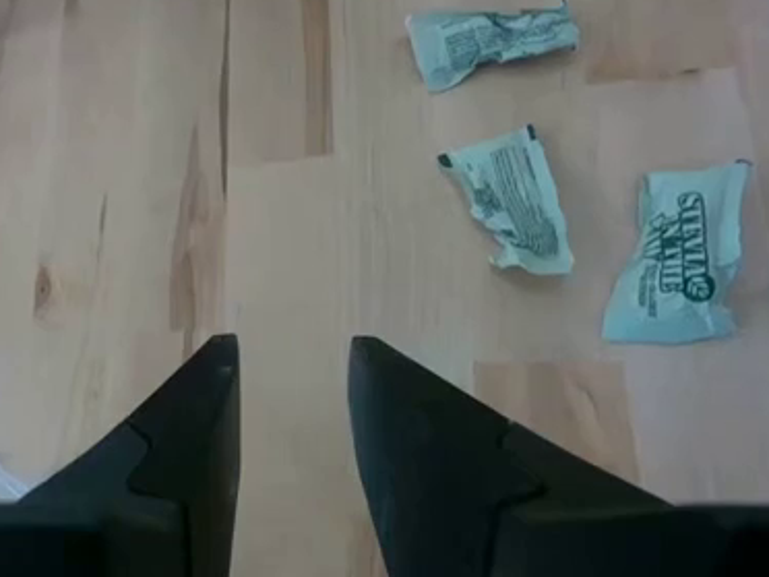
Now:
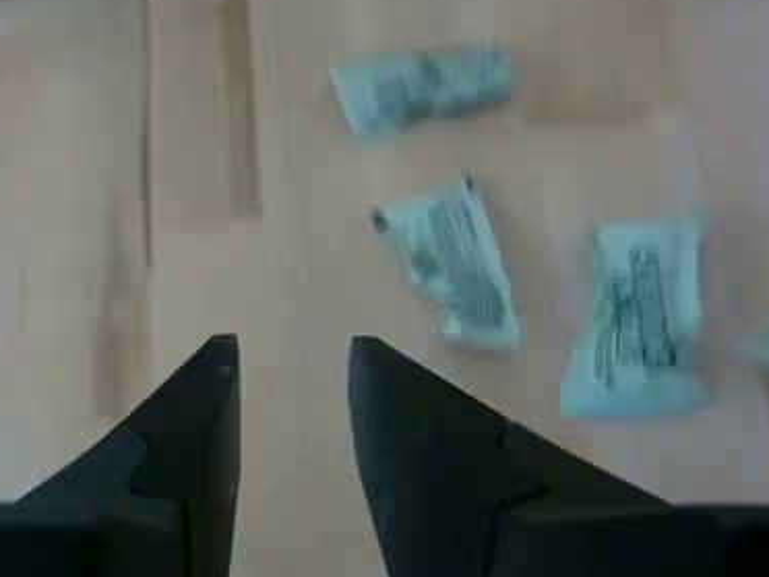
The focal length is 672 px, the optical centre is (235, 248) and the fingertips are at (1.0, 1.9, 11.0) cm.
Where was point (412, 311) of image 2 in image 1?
[471, 242]
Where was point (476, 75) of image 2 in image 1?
[544, 31]
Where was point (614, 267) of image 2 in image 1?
[663, 209]
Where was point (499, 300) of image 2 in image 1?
[554, 234]
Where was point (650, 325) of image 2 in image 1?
[692, 262]
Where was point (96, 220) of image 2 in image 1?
[174, 153]
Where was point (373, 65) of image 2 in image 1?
[445, 17]
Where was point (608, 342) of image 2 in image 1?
[652, 275]
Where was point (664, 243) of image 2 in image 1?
[711, 189]
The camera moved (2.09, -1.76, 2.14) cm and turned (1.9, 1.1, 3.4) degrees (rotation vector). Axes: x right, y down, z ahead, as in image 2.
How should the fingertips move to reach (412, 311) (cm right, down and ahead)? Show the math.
Same point in image 1: (471, 242)
Lens distortion: small
Corrected for the turn = (471, 242) rotated by (-1.9, -1.1, -3.4) degrees = (456, 251)
Disparity in y = 251 - 311 = -60 px
Pixels from centre = 251 - 248 = 3 px
Depth = (focal length * move down - pixels from centre * move ahead) / disparity = (672 * (-1.76) - 3 * 2.14) / (-60) = (-1182.72 - 6.42) / (-60) = -1189.14 / (-60) = 19.8 cm
Right of the camera = (x - centre x) * depth / focal length = (412 - 235) * 19.8 / 672 = 5.2 cm
Down from the camera = (y - centre y) * depth / focal length = (311 - 248) * 19.8 / 672 = 1.9 cm
From the fingertips = (right, down, depth) - fingertips = (5.2, 1.9, 19.8) - (1.0, 1.9, 11.0) = (4.2, 0.0, 8.8) cm
Between the fingers? no
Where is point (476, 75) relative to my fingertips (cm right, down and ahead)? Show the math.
Same point in image 1: (544, 31)
Lens distortion: small
Corrected for the turn = (544, 31) rotated by (-1.9, -1.1, -3.4) degrees = (513, 40)
Disparity in x = 513 - 476 = 37 px
Pixels from centre = 513 - 235 = 278 px
Depth = (focal length * move right - pixels from centre * move ahead) / disparity = (672 * 2.09 - 278 * 2.14) / 37 = (1404.48 - 594.92) / 37 = 809.56 / 37 = 21.9 cm
Right of the camera = (x - centre x) * depth / focal length = (476 - 235) * 21.9 / 672 = 7.9 cm
Down from the camera = (y - centre y) * depth / focal length = (75 - 248) * 21.9 / 672 = -5.6 cm
From the fingertips = (right, down, depth) - fingertips = (7.9, -5.6, 21.9) - (1.0, 1.9, 11.0) = (6.9, -7.5, 10.9) cm
Between the fingers? no
